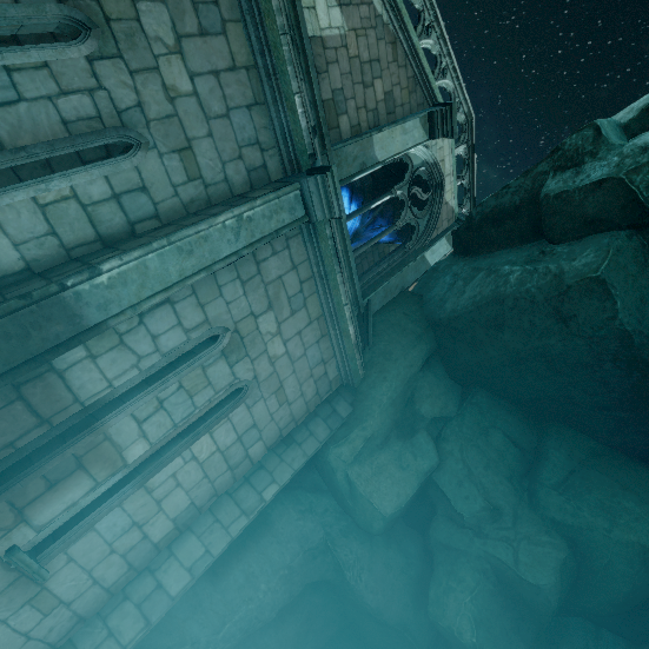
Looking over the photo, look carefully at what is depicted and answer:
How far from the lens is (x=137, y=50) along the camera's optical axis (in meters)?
3.87

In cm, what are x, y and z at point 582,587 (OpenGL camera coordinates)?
(466, -474, -659)

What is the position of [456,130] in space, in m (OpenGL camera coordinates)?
(3.15, 4.61, -8.86)

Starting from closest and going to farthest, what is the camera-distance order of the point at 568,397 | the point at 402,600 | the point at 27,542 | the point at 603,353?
the point at 27,542, the point at 603,353, the point at 568,397, the point at 402,600

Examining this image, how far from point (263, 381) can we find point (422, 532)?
200 inches

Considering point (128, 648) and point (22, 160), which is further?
point (128, 648)

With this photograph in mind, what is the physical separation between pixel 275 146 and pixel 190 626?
24.0 feet

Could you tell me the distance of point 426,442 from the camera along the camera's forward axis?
7087 mm

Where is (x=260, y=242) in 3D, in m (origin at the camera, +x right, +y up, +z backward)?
(-0.78, 1.02, -4.69)

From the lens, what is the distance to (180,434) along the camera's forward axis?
5.31 metres

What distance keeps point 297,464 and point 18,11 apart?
6.27 meters

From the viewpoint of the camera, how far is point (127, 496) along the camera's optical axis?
15.5ft

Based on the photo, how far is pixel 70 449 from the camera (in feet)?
13.6

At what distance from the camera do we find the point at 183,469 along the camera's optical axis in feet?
17.2

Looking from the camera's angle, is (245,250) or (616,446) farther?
(616,446)

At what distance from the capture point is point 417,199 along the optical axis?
1125 cm

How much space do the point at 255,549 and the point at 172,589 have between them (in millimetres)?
1708

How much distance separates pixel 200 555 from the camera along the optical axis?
539 centimetres

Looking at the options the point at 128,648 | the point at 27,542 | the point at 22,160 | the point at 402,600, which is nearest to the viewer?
the point at 22,160

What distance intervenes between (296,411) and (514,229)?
5.63 m

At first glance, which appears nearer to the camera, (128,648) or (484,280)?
(128,648)

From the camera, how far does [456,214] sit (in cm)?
1134

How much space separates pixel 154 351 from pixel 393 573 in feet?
20.7
